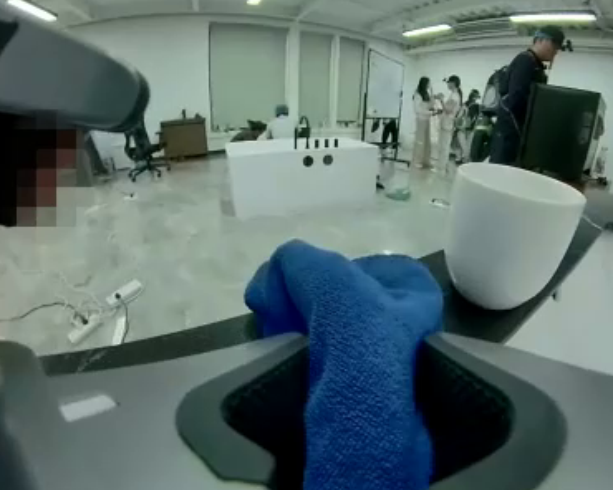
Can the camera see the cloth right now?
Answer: yes
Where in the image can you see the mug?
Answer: (516, 229)
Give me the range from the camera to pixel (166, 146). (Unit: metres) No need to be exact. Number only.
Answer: 4.2
